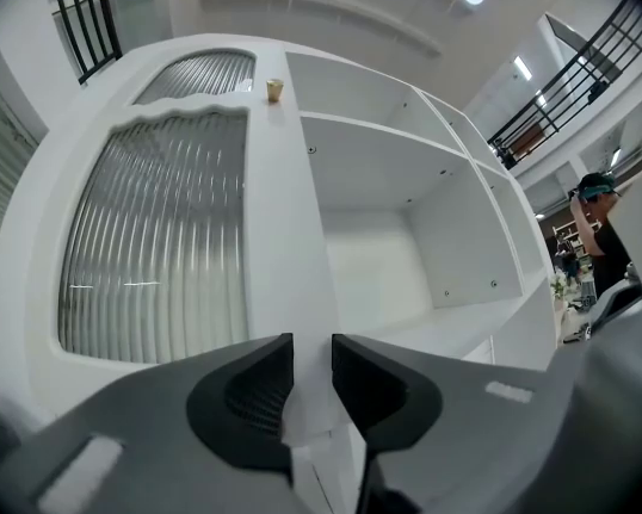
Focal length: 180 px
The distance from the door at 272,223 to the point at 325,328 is 79 mm.
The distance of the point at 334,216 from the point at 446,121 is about 589 mm.
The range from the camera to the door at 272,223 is 123 mm.
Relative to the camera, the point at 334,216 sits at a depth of 437 mm.
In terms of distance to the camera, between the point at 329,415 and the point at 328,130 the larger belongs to the point at 328,130.
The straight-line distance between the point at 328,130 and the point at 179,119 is 190 mm.
